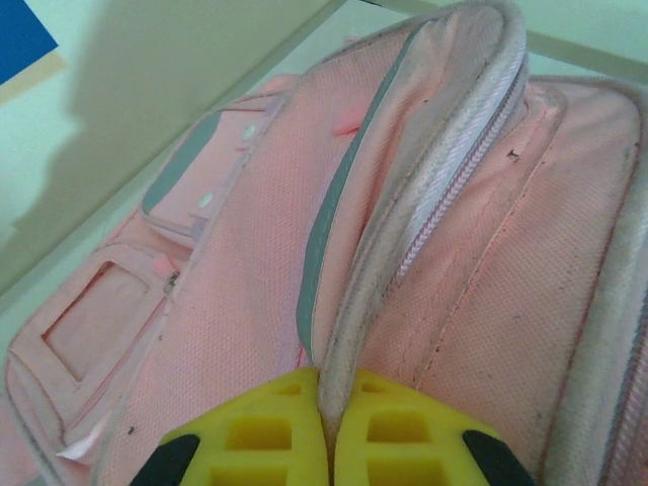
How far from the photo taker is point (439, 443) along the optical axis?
6.0cm

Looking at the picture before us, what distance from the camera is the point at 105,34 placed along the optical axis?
0.34m

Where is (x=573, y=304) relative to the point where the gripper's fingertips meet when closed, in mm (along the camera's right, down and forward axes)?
(59, -20, 3)

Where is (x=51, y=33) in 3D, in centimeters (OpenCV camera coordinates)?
(-21.7, -16.6, 31.3)

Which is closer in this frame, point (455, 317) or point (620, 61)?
point (455, 317)

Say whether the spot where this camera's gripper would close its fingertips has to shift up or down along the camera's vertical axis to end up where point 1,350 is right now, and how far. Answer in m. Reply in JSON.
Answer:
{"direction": "down", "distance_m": 0.058}

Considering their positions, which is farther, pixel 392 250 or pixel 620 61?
pixel 620 61

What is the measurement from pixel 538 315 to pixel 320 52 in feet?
1.51

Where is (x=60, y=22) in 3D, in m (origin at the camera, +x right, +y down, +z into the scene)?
(-0.211, -0.175, 0.314)

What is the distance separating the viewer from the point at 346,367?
3.02 inches

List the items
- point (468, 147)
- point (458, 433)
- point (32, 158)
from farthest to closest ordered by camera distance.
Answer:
point (32, 158) → point (468, 147) → point (458, 433)

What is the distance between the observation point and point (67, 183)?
37.9 cm

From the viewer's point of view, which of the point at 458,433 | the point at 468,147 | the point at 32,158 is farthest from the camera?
the point at 32,158

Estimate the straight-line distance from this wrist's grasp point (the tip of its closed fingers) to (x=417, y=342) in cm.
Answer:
2.6

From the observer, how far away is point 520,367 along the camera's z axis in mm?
94

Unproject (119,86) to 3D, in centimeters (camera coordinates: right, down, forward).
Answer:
(-19.5, -14.9, 37.6)

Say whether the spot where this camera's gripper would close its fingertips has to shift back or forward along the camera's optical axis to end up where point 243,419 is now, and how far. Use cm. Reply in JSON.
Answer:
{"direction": "back", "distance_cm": 2.4}

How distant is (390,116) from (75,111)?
13.65 inches

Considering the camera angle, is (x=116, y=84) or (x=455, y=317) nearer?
(x=455, y=317)

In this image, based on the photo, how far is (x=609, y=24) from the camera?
434 mm

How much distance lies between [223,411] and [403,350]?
5.0 centimetres

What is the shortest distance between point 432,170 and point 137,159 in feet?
1.37

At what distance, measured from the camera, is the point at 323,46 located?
19.17 inches

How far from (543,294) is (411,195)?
47 millimetres

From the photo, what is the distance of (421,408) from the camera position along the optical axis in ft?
0.23

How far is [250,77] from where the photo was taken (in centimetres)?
48.2
